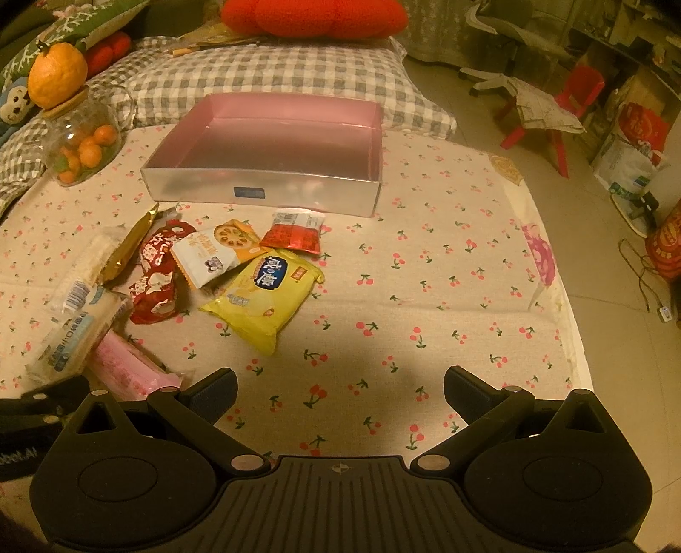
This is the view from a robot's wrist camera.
> How wide is the yellow crinkly packet from the gripper's point of view?
52 mm
